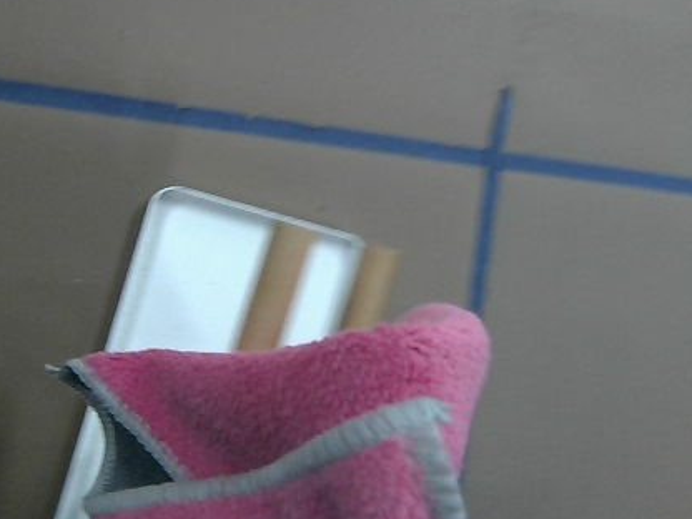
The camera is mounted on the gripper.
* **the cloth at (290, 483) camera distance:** 15.8 cm
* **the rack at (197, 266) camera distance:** 36.8 cm
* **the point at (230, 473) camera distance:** 16.9 cm
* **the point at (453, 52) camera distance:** 39.7 cm
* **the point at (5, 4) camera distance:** 33.0 cm
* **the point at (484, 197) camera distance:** 41.1 cm
